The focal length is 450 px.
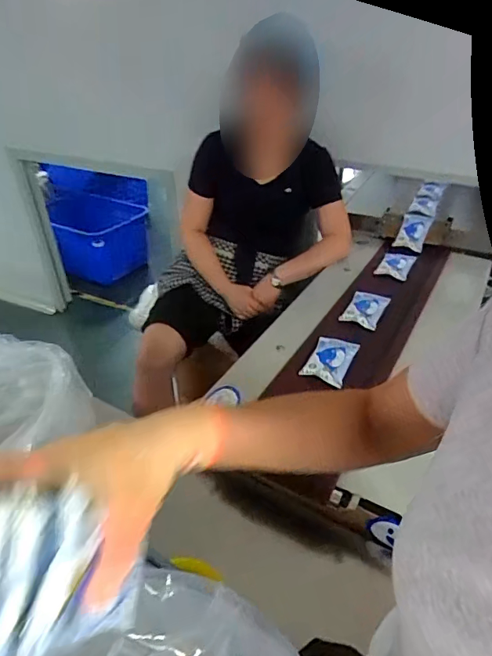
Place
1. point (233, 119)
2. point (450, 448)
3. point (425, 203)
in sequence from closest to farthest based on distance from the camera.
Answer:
point (450, 448)
point (233, 119)
point (425, 203)

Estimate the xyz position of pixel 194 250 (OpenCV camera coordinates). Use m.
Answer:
(-0.169, -0.254, 1.470)

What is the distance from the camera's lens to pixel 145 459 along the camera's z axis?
0.968 feet

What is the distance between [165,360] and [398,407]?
41.33 inches

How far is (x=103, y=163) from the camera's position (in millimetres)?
1870

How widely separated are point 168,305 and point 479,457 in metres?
1.194

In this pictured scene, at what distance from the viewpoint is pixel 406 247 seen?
4.101ft

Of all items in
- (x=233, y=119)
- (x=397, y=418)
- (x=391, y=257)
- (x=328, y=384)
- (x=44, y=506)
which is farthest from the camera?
(x=391, y=257)

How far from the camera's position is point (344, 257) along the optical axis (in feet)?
4.144

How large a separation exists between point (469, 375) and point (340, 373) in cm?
59.8

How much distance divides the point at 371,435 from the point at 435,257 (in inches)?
36.38

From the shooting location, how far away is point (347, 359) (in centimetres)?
90.5

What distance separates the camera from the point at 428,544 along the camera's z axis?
0.242 meters

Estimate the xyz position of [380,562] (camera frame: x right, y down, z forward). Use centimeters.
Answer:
(21.3, 37.1, 70.7)

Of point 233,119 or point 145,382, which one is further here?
point 145,382

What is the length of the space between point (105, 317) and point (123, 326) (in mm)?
266

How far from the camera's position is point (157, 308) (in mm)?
1349

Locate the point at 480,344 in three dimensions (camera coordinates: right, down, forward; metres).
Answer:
(0.149, 0.010, 0.284)

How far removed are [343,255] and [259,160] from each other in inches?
14.09

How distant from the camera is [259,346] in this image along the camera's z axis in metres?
0.979

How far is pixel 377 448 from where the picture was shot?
1.314 ft

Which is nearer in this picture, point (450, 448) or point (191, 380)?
point (450, 448)

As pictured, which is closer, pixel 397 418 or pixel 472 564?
pixel 472 564
